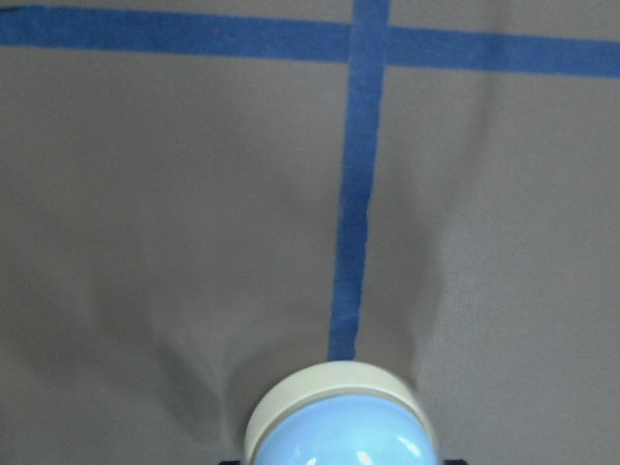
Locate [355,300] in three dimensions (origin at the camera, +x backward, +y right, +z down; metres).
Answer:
(-0.147, 0.015, 0.022)

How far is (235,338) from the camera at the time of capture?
148 millimetres

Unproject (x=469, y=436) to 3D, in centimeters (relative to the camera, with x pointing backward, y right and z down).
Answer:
(-17.1, 6.1, 7.7)

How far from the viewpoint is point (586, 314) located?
0.516 ft

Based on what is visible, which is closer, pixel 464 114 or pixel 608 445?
pixel 464 114

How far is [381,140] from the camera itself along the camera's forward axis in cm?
13.1

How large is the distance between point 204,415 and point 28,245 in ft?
0.261

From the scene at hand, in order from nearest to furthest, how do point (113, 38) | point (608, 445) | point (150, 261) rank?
point (113, 38) < point (150, 261) < point (608, 445)

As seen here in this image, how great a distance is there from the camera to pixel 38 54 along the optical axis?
115mm

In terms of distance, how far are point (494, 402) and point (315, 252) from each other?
0.300ft

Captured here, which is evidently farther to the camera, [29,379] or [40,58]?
[29,379]

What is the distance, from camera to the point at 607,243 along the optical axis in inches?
5.85

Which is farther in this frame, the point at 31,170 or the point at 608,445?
the point at 608,445

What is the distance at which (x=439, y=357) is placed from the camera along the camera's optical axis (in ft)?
0.518

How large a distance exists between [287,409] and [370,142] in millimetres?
84

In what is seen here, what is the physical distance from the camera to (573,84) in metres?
0.130

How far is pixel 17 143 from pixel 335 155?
0.088m

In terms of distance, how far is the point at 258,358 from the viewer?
15.2cm

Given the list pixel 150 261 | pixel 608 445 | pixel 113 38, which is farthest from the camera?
pixel 608 445

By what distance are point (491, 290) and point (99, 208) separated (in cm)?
12.6

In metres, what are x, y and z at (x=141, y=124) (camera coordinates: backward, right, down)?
(-0.123, -0.046, -0.030)

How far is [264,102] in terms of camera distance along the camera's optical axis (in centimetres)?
12.4

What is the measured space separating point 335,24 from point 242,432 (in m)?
0.137
